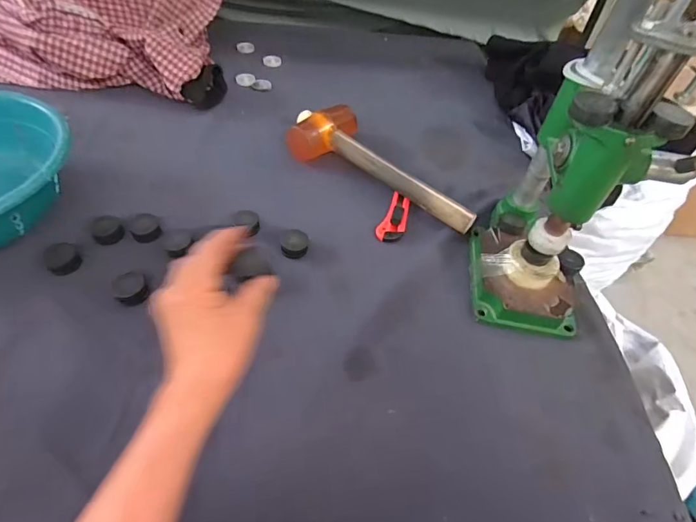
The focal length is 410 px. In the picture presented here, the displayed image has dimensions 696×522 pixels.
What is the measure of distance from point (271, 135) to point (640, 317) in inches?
42.59

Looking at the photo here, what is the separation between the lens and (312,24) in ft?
2.896

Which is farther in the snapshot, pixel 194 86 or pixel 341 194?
pixel 194 86

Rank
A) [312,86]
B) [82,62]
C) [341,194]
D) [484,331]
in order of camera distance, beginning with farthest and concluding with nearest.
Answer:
[312,86], [82,62], [341,194], [484,331]

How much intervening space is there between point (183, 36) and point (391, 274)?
0.589 meters

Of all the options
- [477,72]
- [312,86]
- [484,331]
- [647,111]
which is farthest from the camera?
[477,72]

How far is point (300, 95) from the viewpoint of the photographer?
0.742m

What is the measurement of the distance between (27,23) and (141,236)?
0.423m

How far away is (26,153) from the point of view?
55.7 centimetres

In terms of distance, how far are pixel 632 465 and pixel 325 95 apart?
688mm

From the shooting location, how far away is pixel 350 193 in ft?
1.916

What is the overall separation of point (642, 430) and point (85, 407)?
0.526 metres

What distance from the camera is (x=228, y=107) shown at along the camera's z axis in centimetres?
69.8

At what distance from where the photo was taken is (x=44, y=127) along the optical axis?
21.03 inches

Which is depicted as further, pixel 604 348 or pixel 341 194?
pixel 341 194

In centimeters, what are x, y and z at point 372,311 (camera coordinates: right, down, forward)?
(2.7, 5.6, 46.0)

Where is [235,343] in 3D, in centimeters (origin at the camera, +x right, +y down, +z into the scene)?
(-8.6, 6.3, 31.7)

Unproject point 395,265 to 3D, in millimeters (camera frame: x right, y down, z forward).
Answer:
(58, 5, 508)

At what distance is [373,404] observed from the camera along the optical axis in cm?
39.5

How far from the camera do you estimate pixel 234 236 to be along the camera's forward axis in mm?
349

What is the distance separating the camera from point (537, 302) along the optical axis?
458mm

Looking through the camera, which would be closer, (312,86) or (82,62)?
(82,62)

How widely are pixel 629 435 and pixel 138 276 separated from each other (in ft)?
1.725
